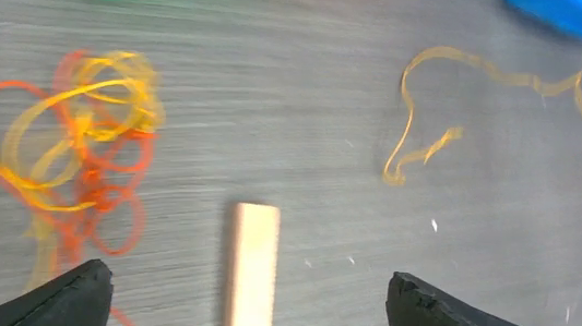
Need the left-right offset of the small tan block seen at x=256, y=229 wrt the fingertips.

0.3cm right.

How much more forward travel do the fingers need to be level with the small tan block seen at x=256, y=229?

8.7cm.

